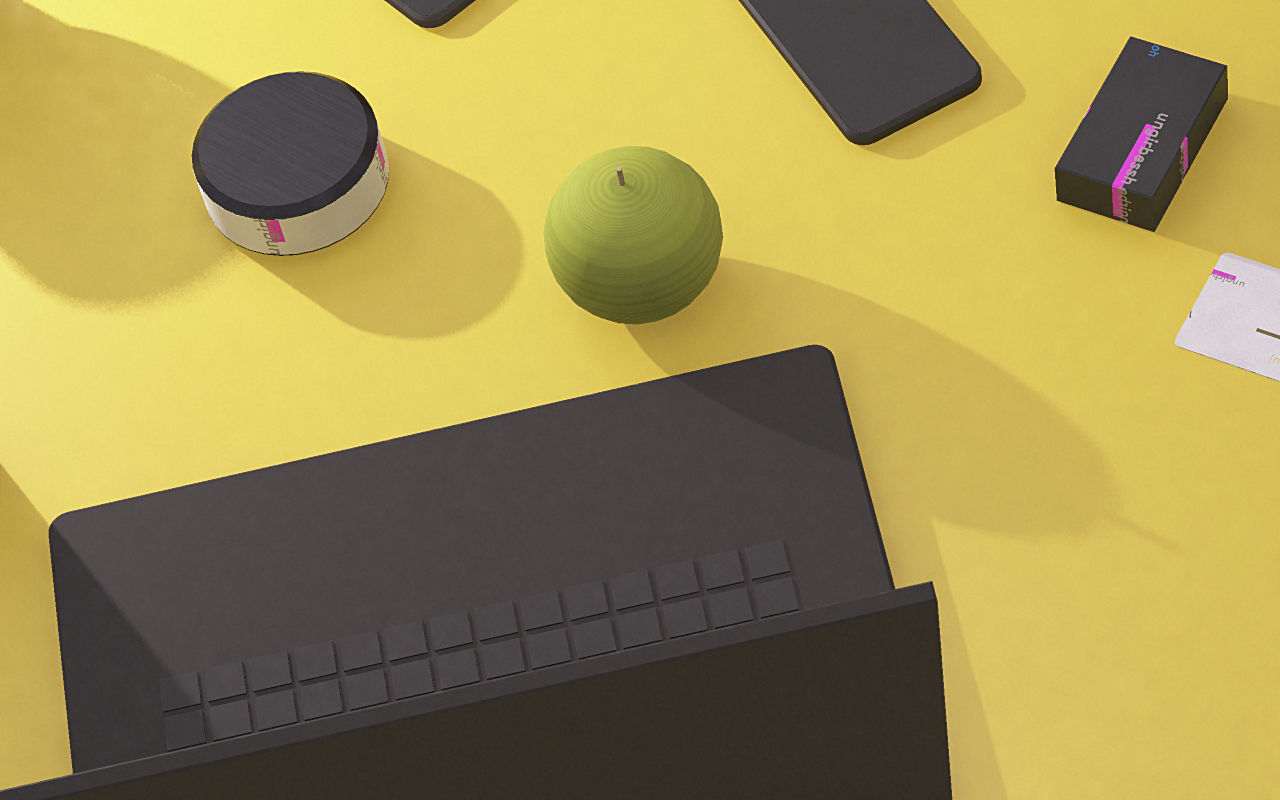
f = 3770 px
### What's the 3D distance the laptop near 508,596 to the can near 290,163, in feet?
About 0.8 ft apart.

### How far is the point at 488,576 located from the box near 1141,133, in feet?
Approximately 1.1 ft.

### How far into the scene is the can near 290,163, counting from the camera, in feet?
The camera is 5.5 ft from the can near 290,163.

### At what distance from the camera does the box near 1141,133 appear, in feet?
Approximately 5.4 ft.

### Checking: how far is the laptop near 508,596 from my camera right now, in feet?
Somewhere near 5.1 ft.

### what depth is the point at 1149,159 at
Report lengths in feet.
The depth is 5.3 ft.

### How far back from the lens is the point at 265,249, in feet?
It's 5.5 ft away.

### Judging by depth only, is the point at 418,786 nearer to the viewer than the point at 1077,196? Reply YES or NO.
YES

